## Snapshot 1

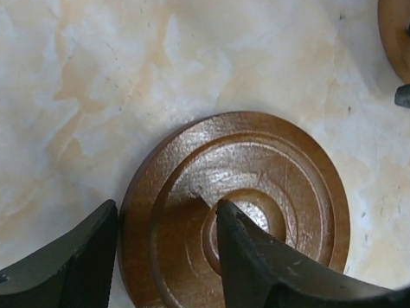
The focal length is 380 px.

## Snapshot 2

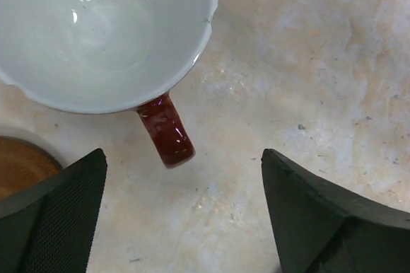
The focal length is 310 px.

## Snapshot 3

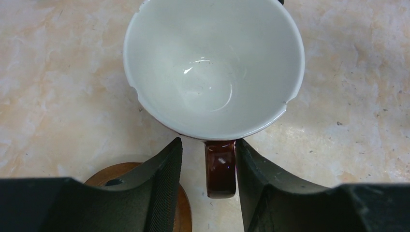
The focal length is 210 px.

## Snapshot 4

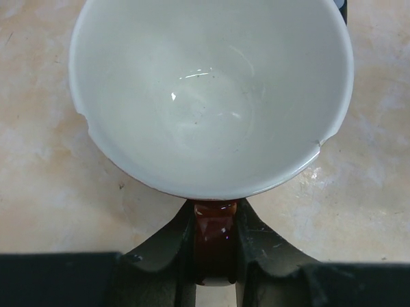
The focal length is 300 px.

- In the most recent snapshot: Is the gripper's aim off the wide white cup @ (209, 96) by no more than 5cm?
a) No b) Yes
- b
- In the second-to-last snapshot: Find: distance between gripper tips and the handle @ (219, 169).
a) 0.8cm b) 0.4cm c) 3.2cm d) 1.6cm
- c
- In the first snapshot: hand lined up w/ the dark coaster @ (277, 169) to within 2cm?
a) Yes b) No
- b
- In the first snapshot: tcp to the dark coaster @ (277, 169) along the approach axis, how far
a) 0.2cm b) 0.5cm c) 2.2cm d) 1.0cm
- c
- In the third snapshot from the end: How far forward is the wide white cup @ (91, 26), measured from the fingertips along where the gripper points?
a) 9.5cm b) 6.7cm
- a
